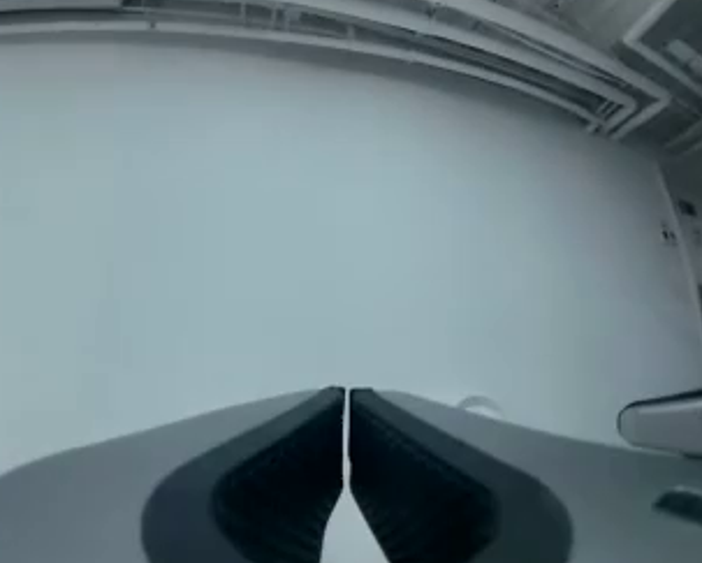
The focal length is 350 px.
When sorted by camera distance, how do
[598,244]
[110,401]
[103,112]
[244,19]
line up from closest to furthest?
1. [110,401]
2. [103,112]
3. [244,19]
4. [598,244]

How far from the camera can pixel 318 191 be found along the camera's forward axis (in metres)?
1.300

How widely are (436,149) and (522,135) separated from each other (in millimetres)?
644

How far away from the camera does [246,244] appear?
1176mm

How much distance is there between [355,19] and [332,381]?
157.6cm

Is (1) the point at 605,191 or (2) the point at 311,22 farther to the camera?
(1) the point at 605,191

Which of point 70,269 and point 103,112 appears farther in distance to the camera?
point 103,112

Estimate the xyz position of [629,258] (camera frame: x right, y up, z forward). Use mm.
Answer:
(1647, 83, 1778)

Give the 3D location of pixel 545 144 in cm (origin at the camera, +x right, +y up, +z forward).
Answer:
(115.0, 76.6, 179.3)

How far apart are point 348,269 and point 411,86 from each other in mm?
1051

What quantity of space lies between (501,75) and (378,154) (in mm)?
896

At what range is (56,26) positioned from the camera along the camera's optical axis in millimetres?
1029

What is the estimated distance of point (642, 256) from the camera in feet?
6.013

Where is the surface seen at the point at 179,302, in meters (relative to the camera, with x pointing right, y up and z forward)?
(-0.551, -0.079, 1.069)

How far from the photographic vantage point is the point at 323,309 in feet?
3.942

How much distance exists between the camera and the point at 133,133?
1.133 m

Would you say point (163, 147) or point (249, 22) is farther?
point (249, 22)

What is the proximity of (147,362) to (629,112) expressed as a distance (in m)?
2.920

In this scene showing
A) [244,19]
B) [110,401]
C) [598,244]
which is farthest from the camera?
[598,244]

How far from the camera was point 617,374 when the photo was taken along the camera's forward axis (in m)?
1.537

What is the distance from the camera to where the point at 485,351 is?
1.346 meters

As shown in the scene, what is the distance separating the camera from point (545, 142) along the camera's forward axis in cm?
180.0

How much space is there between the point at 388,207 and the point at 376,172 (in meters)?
0.163
